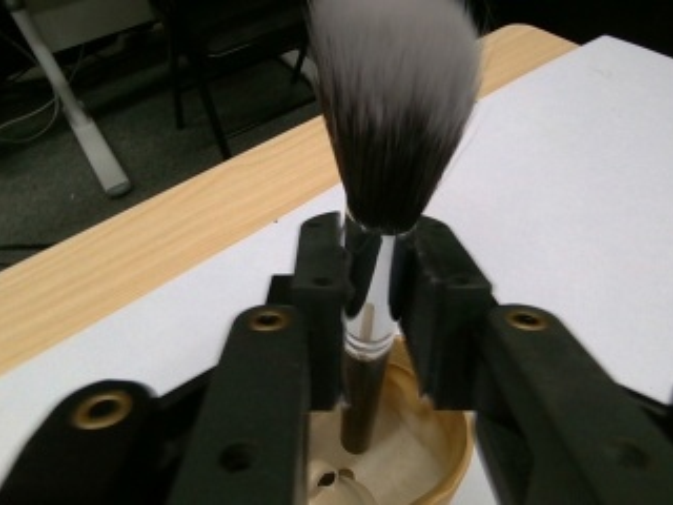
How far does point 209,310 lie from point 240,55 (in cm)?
83.8

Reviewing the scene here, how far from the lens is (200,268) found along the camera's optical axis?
29.1 centimetres

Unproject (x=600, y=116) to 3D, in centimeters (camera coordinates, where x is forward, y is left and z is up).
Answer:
(36.9, -21.6, 11.1)

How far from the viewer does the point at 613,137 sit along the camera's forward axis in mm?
352

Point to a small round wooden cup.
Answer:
(421, 451)

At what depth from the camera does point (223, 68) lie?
3.169ft

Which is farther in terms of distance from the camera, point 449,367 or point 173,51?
point 173,51

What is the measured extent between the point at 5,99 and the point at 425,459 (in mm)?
1919

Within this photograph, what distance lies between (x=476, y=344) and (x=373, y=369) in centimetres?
4.9

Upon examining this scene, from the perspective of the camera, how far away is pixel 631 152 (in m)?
0.34

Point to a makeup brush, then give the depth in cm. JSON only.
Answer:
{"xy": [394, 116], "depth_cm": 7.2}

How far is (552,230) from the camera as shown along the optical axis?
0.977 feet

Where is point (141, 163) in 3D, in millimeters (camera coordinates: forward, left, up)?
(1346, 572, 263)

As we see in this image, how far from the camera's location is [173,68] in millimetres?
1209

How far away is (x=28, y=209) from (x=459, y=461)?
4.691ft

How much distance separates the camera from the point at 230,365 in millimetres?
65

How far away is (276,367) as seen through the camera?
2.54 inches

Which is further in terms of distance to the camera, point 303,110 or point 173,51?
point 303,110
